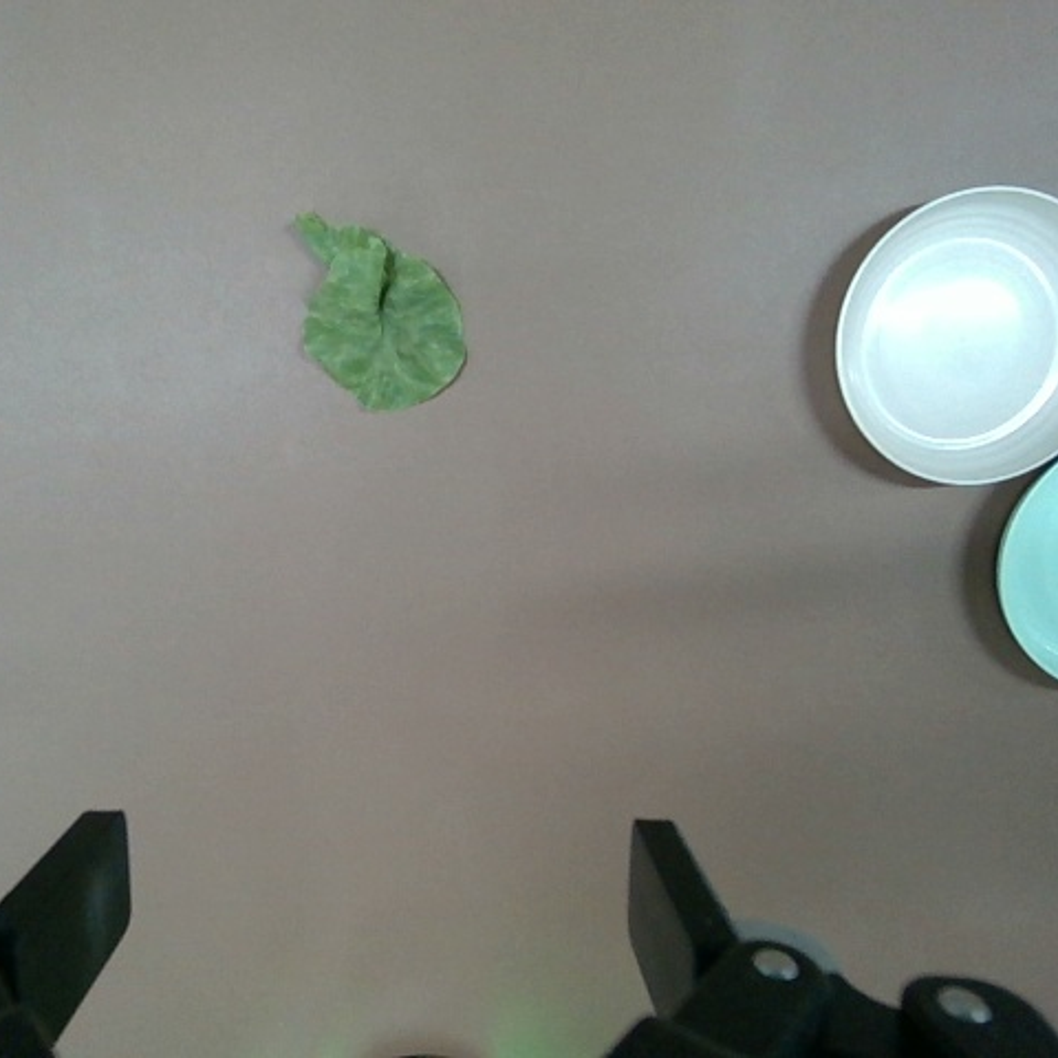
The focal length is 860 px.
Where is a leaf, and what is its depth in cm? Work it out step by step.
Location: (386, 318)
Opposite edges: (376, 233), (389, 409)
Span in the image = √((389 − 376)² + (409 − 233)²) = 176 px
Physical span ≈ 12.0 cm
Depth = focal length × physical span / span in the image = 860 × 12.0 / 176 = 58.6 cm
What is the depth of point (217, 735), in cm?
65.9
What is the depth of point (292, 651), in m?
0.647
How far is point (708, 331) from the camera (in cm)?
60.2
